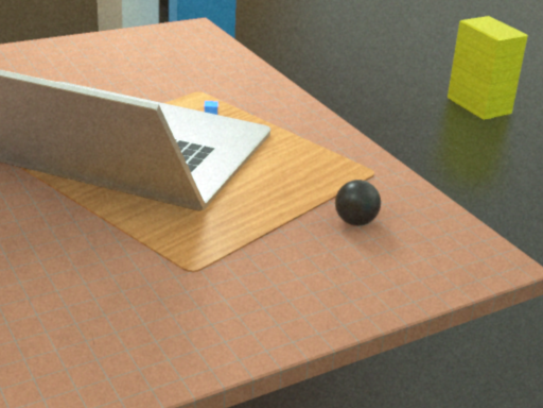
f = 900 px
What's the distance to the laptop at x=77, y=129 from the camera position, in inches? A rough figure will do. 40 inches
What's the distance to the ball at x=357, y=202 from the camera position, in inches? A rough figure will do. 42 inches
What's the distance to point x=185, y=201 from the camera position, in inches? A rough figure will do. 44 inches
